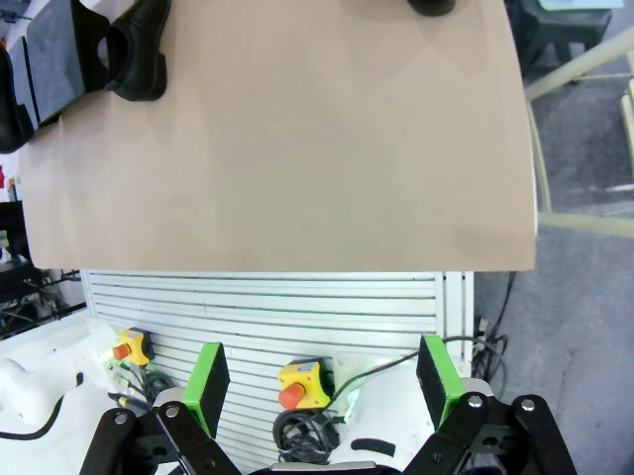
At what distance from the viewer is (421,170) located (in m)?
0.39

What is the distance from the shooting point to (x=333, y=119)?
416mm

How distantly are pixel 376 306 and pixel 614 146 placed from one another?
3.568 feet

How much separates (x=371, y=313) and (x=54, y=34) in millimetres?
816

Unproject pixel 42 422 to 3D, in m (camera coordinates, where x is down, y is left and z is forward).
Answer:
(0.425, 0.659, 0.600)

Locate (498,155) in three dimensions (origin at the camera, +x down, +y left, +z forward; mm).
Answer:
(-97, -199, 350)

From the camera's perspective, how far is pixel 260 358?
27.88 inches

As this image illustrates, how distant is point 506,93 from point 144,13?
51.9 cm

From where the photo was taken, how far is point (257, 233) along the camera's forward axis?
489mm

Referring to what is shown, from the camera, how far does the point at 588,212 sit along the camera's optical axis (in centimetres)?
99.6

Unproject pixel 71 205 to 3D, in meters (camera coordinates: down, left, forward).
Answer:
(-0.089, 0.551, 0.674)

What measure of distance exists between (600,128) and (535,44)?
0.41m

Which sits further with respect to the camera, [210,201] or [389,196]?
[210,201]

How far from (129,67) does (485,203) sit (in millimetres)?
512

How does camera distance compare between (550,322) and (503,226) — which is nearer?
(503,226)

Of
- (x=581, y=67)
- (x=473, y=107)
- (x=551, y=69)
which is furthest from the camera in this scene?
(x=551, y=69)

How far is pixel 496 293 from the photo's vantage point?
1168 millimetres

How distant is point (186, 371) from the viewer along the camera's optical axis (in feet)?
2.67

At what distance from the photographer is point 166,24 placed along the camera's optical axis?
48.5 centimetres

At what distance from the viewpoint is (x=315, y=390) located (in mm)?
596

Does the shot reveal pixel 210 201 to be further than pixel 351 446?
Yes

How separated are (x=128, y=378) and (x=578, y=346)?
152.4cm

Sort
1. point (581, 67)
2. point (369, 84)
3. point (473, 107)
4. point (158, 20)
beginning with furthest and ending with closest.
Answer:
1. point (581, 67)
2. point (158, 20)
3. point (369, 84)
4. point (473, 107)
